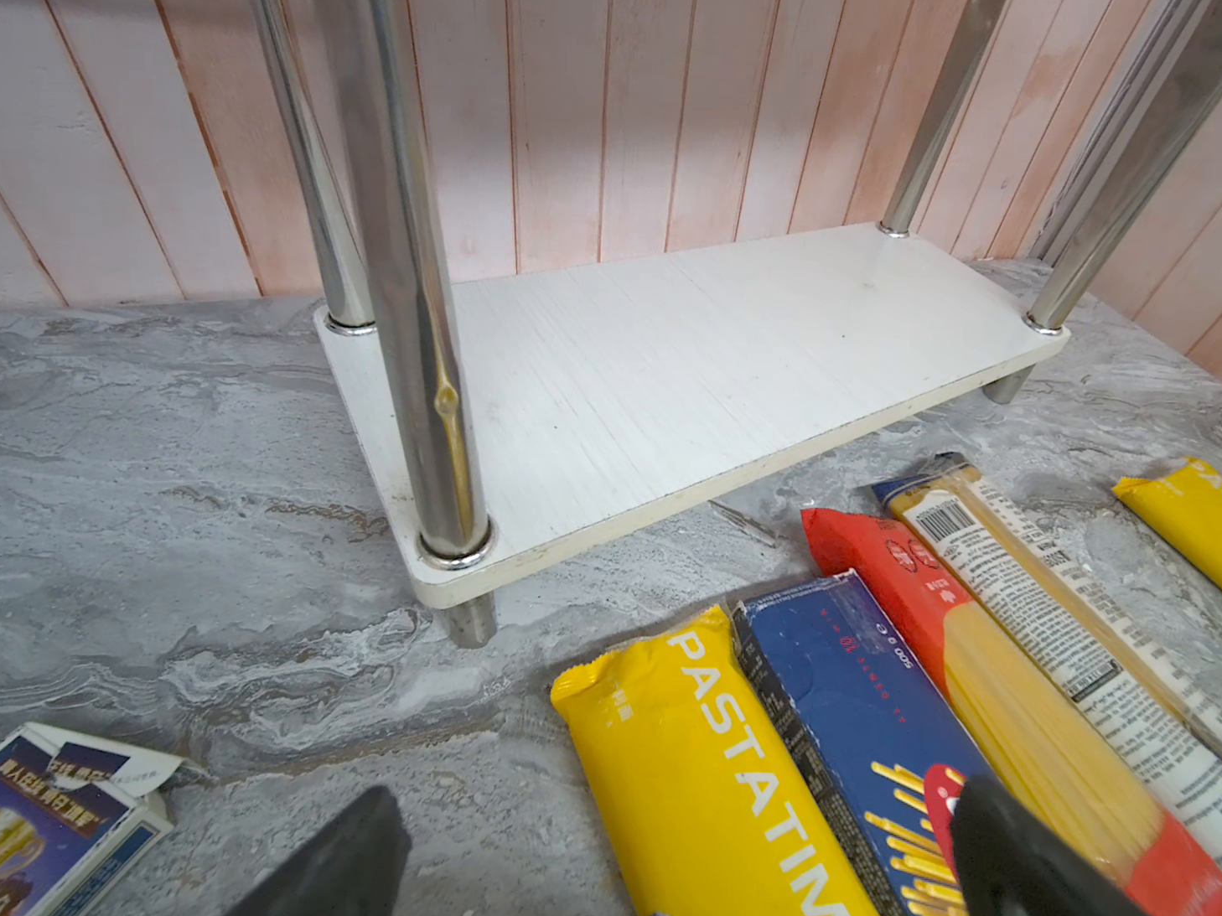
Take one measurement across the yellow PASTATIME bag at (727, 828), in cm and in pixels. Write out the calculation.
Physical size: about 7.4 cm
Edge pixels: (625, 881), (806, 788)
Size in the image = sqrt((806 - 625)^2 + (881 - 788)^2) = 203 px
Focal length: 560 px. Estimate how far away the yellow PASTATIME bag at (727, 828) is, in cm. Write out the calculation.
Depth = focal length * physical size / size in the image = 560 * 7.4 / 203 = 20.4 cm
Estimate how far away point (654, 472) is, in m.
0.269
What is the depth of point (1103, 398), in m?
0.521
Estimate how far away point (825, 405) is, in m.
0.328
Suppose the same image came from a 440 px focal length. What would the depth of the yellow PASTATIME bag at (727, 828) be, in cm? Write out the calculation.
Depth = focal length * physical size / size in the image = 440 * 7.4 / 203 = 16.0 cm
